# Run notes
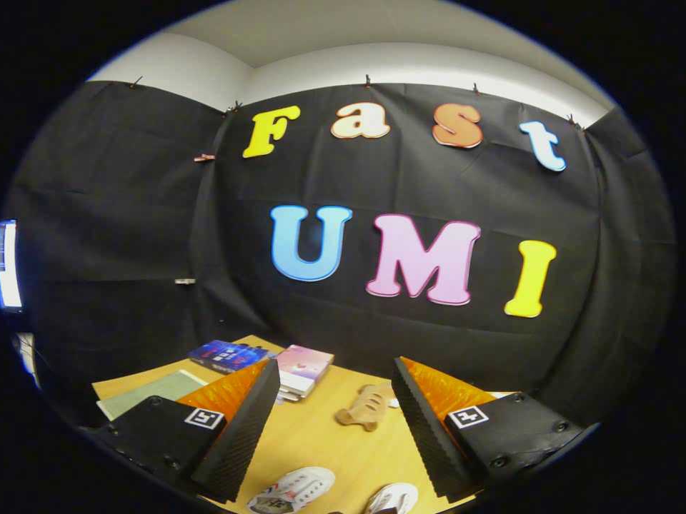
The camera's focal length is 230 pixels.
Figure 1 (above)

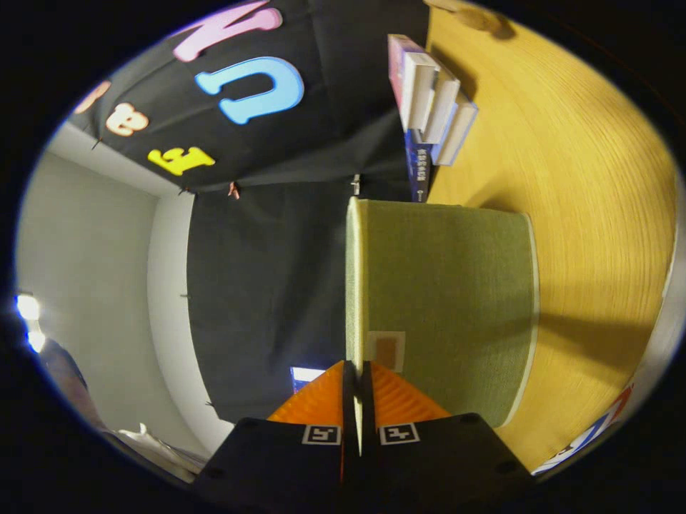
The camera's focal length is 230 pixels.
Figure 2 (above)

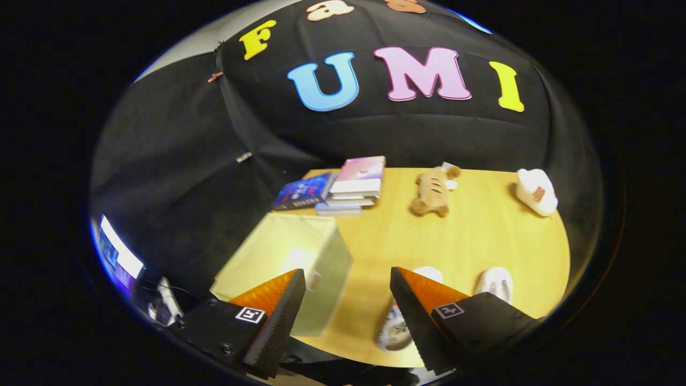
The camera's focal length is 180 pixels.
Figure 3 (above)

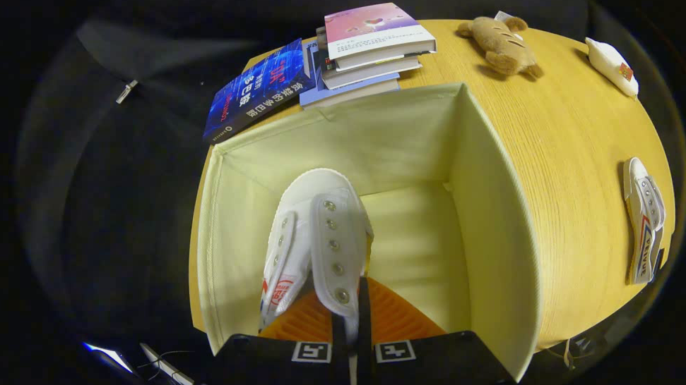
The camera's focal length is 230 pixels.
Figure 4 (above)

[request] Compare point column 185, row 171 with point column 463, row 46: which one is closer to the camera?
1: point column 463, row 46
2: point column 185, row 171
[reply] 1
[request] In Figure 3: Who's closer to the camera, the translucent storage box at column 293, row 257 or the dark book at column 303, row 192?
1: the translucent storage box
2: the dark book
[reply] 1
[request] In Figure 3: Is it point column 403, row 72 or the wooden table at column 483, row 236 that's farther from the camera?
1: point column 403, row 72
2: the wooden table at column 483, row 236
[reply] 1
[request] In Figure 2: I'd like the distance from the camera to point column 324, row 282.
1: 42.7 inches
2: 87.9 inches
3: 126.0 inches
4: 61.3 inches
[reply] 1
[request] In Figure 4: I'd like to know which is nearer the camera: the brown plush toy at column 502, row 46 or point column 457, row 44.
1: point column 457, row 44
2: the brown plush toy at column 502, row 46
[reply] 2
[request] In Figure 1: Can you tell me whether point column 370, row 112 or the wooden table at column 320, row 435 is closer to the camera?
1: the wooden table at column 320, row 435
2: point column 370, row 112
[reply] 1
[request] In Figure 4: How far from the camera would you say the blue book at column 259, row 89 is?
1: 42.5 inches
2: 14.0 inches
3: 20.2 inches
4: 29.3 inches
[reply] 2
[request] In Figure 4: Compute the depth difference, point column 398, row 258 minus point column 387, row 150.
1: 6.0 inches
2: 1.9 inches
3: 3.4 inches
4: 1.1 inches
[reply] 2
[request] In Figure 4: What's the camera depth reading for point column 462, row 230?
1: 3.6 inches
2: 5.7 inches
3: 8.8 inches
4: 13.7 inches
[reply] 3
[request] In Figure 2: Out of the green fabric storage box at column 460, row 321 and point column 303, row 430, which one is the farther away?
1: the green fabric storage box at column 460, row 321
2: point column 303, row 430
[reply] 1
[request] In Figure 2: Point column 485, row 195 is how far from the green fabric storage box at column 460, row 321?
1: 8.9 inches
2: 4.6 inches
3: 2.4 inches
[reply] 1
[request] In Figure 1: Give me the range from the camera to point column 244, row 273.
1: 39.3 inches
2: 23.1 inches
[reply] 1
